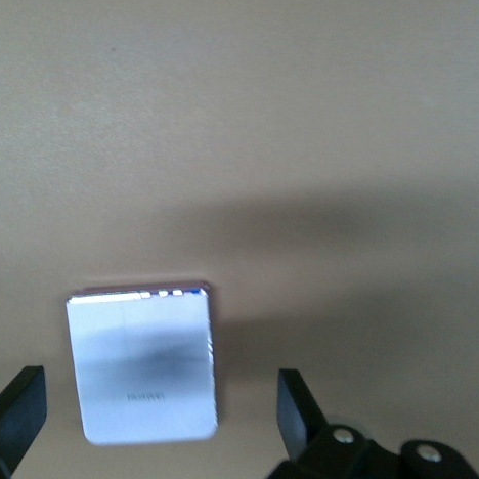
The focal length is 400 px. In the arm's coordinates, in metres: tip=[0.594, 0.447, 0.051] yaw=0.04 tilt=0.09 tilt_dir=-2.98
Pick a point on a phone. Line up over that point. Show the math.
Phone: at (143, 362)
Going straight down, the gripper lands at: (177, 341)
Gap right in the picture ≈ -0.018 m
Gap up in the picture ≈ -0.012 m
Picture right, in the arm's axes = (cos(yaw), sin(yaw)) = (cos(0.04), sin(0.04)) = (0.999, 0.040)
Picture up, in the arm's axes = (-sin(yaw), cos(yaw)) = (-0.040, 0.999)
Move = gap right × picture right + gap up × picture up = -0.018 × (0.999, 0.040) + (-0.012) × (-0.040, 0.999) = (-0.018, -0.013) m
Target = tip + move = (0.594, 0.447) + (-0.018, -0.013) = (0.576, 0.434) m
Distance to move = √((-0.018)² + (-0.013)²) = 0.022 m
Lined up already (within 0.02 m)? 0.022 ≥ 0.02, so no
